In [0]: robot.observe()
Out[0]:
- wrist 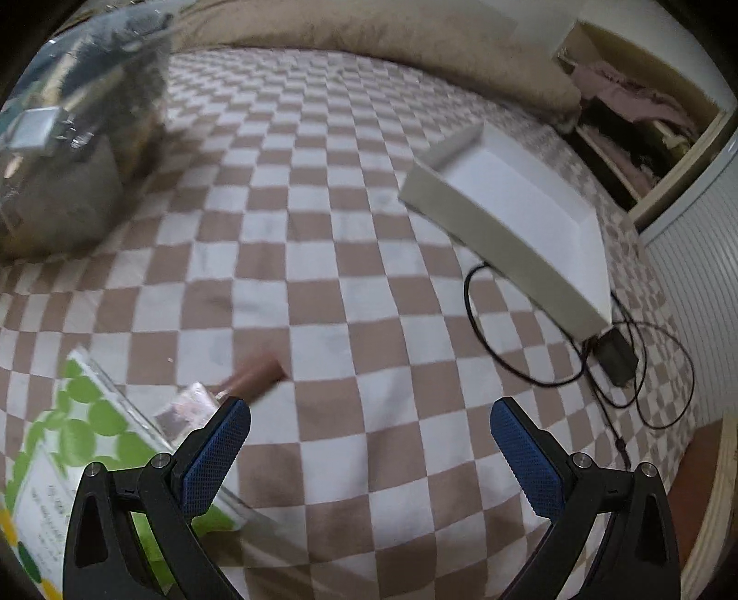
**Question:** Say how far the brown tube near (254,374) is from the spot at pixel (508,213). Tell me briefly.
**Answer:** Best guess: 14.4 in.

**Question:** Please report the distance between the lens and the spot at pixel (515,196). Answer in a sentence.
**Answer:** Its depth is about 14.8 in.

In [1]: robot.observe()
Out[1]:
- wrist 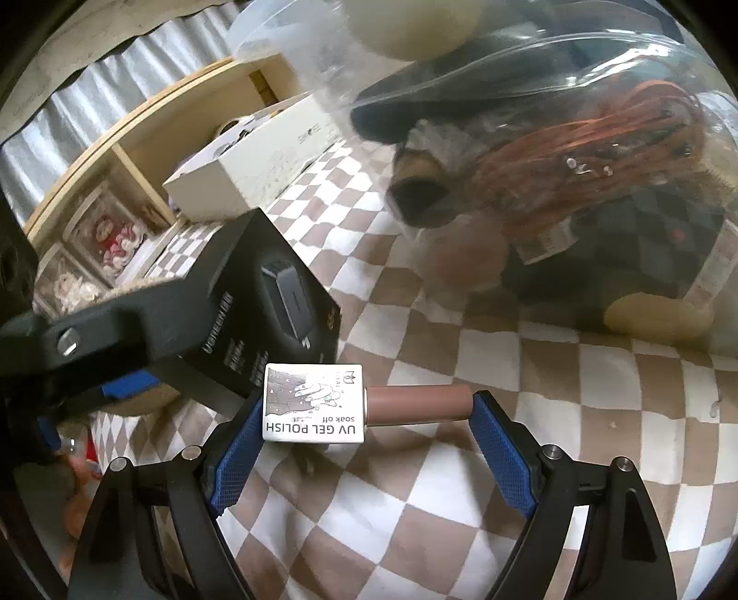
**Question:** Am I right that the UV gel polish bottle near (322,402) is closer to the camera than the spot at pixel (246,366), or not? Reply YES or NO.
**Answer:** YES

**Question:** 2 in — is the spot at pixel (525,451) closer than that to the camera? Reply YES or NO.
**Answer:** NO

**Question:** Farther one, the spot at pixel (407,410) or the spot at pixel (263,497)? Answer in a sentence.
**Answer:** The spot at pixel (263,497), it's more distant.

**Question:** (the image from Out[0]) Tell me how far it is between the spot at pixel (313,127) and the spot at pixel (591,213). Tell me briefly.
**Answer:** Best guess: 19.4 in.

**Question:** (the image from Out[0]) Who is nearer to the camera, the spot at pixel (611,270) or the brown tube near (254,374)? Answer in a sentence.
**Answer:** That would be the brown tube near (254,374).

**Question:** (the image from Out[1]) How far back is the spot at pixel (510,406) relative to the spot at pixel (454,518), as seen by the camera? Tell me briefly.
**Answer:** 1.0 in more distance.

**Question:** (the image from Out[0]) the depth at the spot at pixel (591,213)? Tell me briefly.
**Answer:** Looks like 15.2 in.

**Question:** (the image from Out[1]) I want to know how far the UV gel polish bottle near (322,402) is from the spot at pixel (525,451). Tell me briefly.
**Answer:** 2.5 in

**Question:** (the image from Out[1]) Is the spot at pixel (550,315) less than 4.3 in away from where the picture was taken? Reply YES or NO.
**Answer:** NO

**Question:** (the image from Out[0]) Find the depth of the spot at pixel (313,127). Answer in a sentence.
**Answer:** That's 12.6 in.

